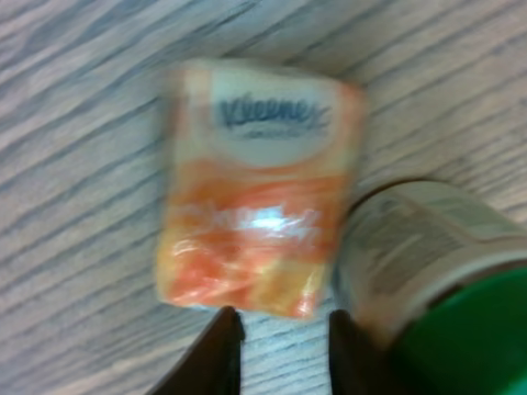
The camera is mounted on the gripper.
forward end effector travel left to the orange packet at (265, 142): 0.9 inches
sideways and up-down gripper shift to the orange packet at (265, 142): left: 0.3 inches / up: 1.7 inches
